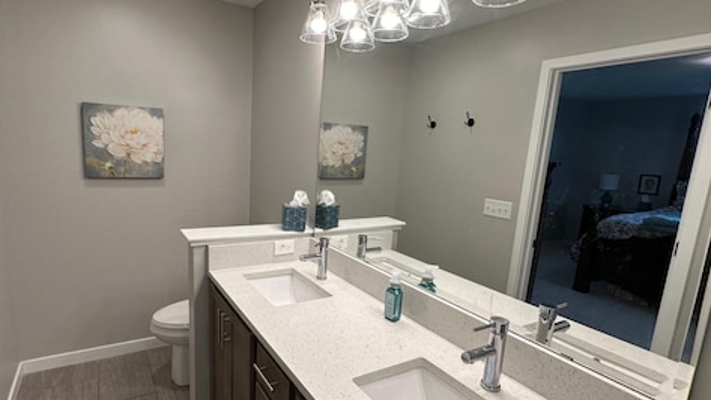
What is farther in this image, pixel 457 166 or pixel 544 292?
pixel 457 166

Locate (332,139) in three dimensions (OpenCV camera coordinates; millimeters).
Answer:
(-132, -321, 2056)

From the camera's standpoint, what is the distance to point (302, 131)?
7.49 feet

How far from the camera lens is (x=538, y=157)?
120 centimetres

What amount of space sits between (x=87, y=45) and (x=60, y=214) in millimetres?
1089

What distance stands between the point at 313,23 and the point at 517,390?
1.71 metres

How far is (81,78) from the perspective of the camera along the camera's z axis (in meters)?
2.27

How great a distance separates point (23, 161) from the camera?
7.03ft

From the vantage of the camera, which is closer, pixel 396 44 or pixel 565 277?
pixel 565 277

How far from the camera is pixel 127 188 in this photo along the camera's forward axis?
2.49 meters

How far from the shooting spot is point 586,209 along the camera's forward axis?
1091 mm

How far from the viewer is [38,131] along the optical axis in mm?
2174

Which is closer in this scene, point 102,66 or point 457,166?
point 457,166

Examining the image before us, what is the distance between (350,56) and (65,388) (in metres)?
2.65

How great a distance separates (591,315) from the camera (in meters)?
1.07

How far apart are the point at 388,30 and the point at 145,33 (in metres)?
1.77

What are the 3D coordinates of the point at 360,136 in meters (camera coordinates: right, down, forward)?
(0.01, -0.31, 1.91)

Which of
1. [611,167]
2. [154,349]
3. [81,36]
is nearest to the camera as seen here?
[611,167]

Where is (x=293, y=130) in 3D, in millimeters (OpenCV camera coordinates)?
(-395, -432, 2375)

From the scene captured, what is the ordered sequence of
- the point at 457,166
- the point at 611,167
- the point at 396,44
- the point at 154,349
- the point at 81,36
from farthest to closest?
the point at 154,349, the point at 81,36, the point at 396,44, the point at 457,166, the point at 611,167

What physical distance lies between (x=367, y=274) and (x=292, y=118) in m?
1.16

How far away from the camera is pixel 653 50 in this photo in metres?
0.97

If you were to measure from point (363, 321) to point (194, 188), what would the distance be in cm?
188
